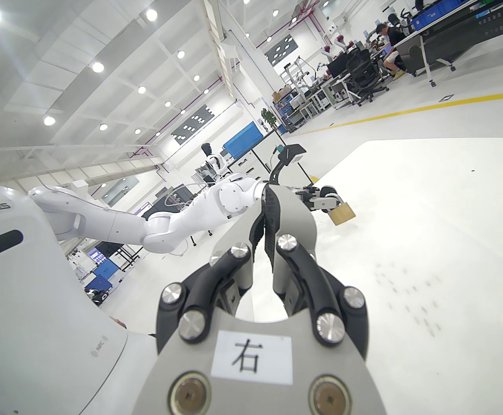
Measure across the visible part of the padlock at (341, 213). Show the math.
Actual size ≈ 4.2 cm
Edges: (331, 219), (351, 209)
Size in the image = √((351 - 331)² + (219 - 209)²) = 22 px
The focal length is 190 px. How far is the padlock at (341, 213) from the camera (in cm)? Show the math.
Depth = focal length · actual size / size in the image = 190 · 4.2 / 22 = 36.3 cm
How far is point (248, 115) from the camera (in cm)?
602.6
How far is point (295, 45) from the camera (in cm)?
565.5
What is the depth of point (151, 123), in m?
5.62
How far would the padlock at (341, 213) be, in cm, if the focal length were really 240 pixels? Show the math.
Depth = focal length · actual size / size in the image = 240 · 4.2 / 22 = 45.8 cm
